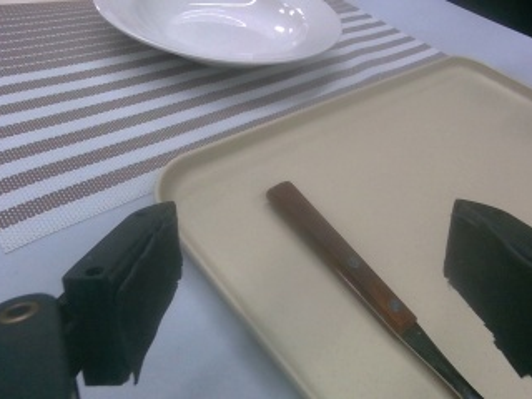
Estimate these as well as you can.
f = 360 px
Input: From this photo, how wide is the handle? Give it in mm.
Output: 15 millimeters.
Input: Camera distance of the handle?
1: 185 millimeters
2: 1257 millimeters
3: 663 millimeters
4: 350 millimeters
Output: 1: 185 millimeters
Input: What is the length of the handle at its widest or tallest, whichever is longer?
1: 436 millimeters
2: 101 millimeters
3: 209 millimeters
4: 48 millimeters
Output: 2: 101 millimeters
